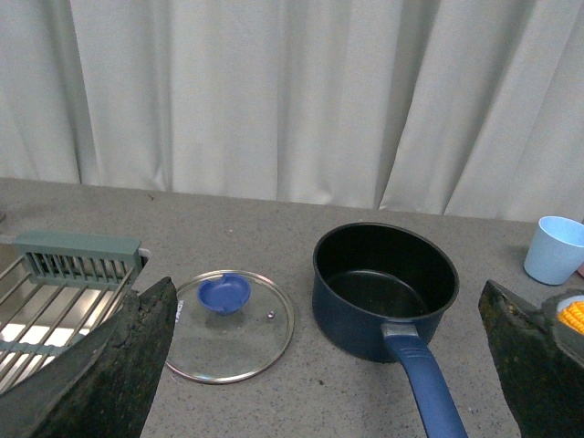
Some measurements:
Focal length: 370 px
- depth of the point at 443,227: 670mm
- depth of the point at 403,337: 354mm
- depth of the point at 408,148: 617mm
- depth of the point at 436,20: 513mm
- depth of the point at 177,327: 443mm
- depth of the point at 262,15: 530mm
